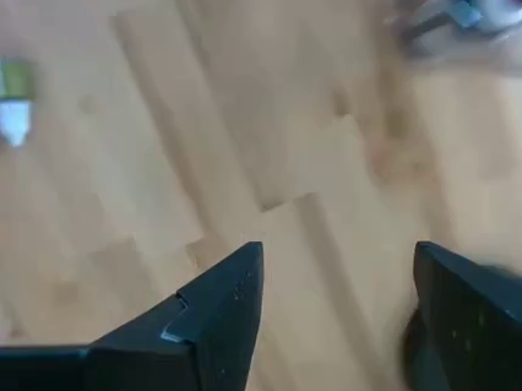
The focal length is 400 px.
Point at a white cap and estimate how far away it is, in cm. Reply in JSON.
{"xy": [11, 110], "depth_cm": 22.6}
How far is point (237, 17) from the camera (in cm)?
26.4
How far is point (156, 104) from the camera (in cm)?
26.1
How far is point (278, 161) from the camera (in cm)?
28.8
